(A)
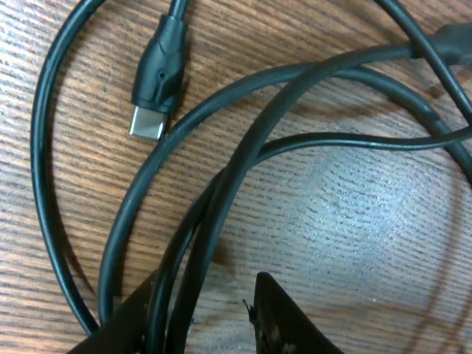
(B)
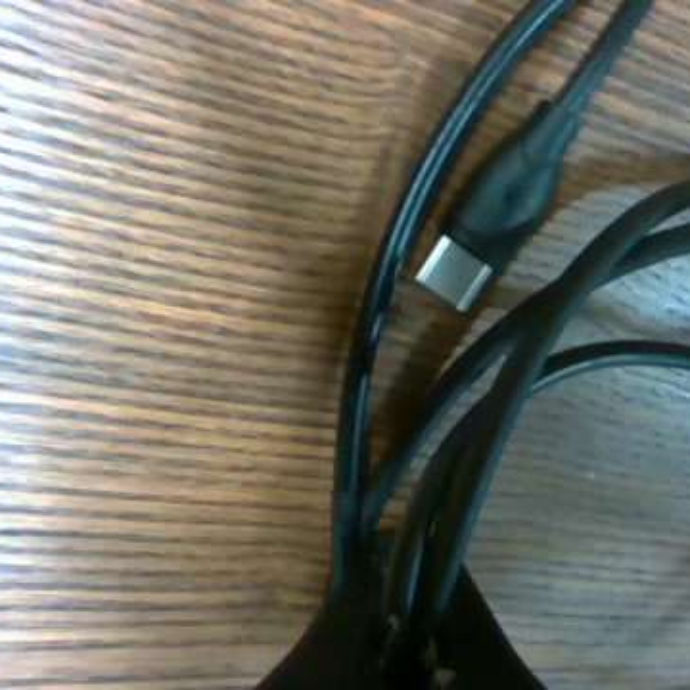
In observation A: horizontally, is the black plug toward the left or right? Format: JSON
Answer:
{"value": "left"}
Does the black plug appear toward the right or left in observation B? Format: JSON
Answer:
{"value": "right"}
